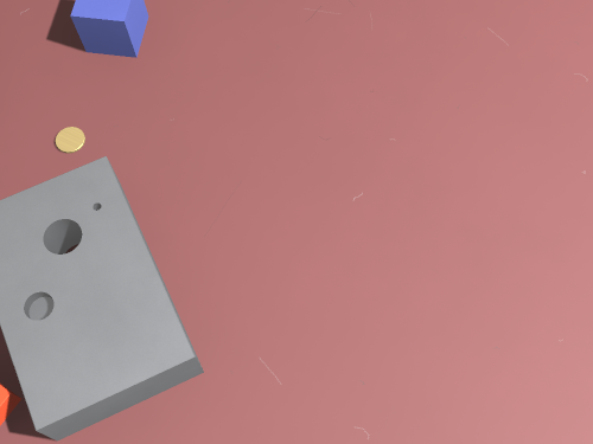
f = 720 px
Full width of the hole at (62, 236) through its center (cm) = 2.2
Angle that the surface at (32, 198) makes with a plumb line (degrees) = 90
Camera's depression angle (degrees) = 64
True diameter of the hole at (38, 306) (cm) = 1.6
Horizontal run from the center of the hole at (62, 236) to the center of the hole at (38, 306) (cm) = 4.1
